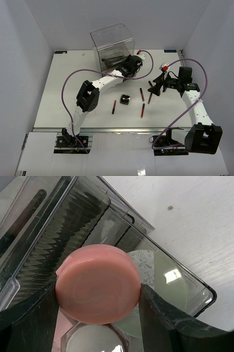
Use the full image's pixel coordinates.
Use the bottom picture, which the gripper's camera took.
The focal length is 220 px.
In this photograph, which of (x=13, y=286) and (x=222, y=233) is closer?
(x=13, y=286)

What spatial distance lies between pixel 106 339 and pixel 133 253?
0.08 meters

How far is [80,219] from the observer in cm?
18.2

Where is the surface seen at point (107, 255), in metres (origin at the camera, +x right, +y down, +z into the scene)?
(-0.006, -0.005, 0.127)

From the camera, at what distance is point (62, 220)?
17.0 cm

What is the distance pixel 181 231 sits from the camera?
0.856 feet

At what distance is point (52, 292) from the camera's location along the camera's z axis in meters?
0.12

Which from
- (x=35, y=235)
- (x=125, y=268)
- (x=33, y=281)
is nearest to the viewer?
(x=125, y=268)

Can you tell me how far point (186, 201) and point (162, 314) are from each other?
20.7 centimetres

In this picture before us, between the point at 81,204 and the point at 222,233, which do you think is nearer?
the point at 81,204

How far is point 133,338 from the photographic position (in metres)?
0.19

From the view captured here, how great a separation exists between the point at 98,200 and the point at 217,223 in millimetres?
146

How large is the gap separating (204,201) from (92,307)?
19.2 cm

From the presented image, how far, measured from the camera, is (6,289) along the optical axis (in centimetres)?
14.9

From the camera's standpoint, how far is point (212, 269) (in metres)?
0.24

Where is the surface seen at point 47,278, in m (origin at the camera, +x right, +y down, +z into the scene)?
(-0.064, 0.013, 0.197)

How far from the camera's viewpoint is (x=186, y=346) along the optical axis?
57 mm
